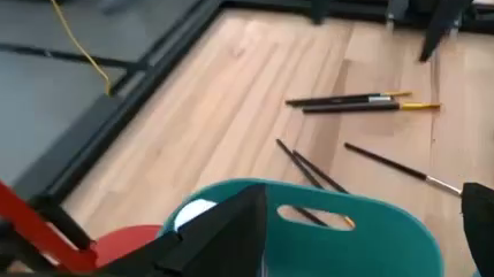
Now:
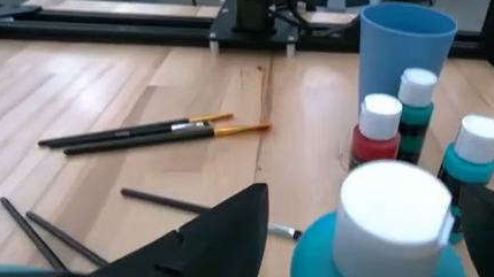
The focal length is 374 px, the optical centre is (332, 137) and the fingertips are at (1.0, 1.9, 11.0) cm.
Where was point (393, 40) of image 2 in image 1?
out of view
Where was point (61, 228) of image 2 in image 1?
[315, 164]
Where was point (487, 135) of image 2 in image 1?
out of view
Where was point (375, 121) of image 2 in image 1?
out of view
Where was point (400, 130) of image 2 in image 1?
out of view
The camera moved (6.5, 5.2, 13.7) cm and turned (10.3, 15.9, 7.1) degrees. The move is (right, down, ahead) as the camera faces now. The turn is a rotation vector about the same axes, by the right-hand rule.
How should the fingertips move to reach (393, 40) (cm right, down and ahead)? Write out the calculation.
Match in image 1: out of view, so can't triangulate
Estimated depth ≈ 30.0 cm
Right of the camera = (x - centre x) * depth / focal length = (393 - 332) * 30.0 / 374 = 4.9 cm
Down from the camera = (y - centre y) * depth / focal length = (40 - 137) * 30.0 / 374 = -7.8 cm
Offset = (right, down, depth) - fingertips = (4.9, -7.8, 30.0) - (1.0, 1.9, 11.0) = (3.9, -9.7, 19.0) cm
Between the fingers? no
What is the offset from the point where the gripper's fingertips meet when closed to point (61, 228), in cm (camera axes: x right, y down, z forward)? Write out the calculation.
Match in image 1: (315, 164)
Lens distortion: small
With the camera's turn undone = (315, 164) rotated by (-10.3, -15.9, -7.1) degrees = (213, 246)
Disparity in x = 213 - 61 = 152 px
Pixels from centre = 213 - 332 = -119 px
Depth = (focal length * move right - pixels from centre * move ahead) / disparity = (374 * 6.5 - (-119) * 13.7) / 152 = (2431 - (-1630.3)) / 152 = 4061.3 / 152 = 26.7 cm
Right of the camera ≈ -19.6 cm
Down from the camera ≈ 6.6 cm
Offset = (right, down, depth) - fingertips = (-19.6, 6.6, 26.7) - (1.0, 1.9, 11.0) = (-20.6, 4.7, 15.7) cm
Between the fingers? no
